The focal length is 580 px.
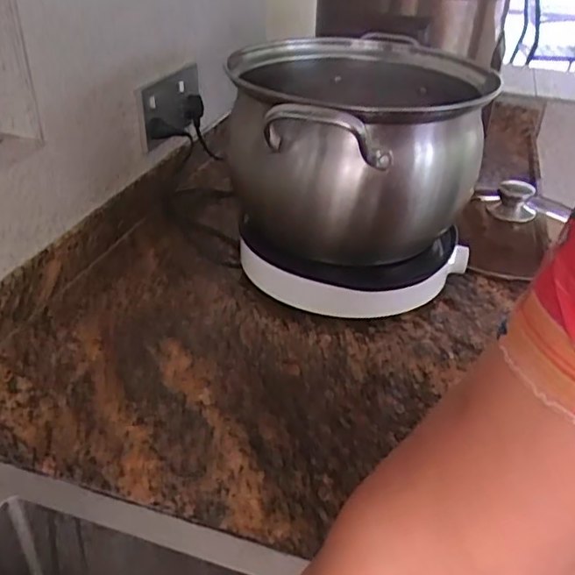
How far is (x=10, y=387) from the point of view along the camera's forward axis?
53.0 centimetres

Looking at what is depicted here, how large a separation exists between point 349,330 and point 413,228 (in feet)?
0.420

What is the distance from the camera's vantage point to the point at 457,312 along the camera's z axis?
0.670 metres

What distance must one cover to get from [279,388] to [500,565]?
0.311 metres

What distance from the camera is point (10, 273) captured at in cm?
56.8

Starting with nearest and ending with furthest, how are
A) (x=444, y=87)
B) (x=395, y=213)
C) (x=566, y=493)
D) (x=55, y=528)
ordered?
(x=566, y=493) < (x=55, y=528) < (x=395, y=213) < (x=444, y=87)

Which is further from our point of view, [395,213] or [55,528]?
[395,213]

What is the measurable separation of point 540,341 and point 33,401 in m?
0.439

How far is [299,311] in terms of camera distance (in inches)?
24.93

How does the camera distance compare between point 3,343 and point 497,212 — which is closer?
point 3,343

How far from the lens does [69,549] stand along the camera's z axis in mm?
467

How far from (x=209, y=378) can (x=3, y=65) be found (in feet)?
1.102

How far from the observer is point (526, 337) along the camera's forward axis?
0.844 ft

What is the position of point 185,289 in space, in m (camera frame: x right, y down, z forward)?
(-0.116, 0.002, 0.661)

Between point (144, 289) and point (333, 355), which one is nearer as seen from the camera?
point (333, 355)

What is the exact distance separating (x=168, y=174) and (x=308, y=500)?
49.4 centimetres

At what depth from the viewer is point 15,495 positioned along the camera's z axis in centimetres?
44.8

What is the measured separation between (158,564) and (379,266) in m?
0.349

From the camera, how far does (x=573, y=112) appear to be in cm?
114.7

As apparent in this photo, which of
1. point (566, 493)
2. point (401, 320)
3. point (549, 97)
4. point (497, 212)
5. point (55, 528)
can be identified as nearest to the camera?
point (566, 493)

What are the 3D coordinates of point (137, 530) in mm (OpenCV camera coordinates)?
(-111, 180, 431)

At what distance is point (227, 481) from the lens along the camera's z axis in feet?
1.543

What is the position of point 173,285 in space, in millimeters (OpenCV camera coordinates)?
(-131, -3, 670)
